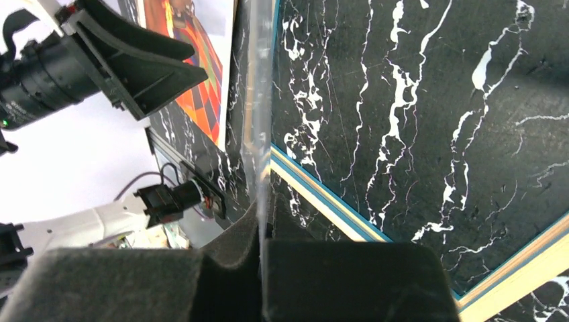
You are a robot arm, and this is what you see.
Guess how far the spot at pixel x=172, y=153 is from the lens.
About 78.2 centimetres.
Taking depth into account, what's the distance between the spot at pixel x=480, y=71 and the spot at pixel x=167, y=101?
About 28.0 centimetres.
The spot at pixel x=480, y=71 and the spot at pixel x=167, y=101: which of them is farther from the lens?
The spot at pixel x=167, y=101.
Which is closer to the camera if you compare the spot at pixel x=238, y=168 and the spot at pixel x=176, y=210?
The spot at pixel x=238, y=168.
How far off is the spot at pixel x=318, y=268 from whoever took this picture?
About 3.2 centimetres.
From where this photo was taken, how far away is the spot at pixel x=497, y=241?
About 22.9 centimetres.
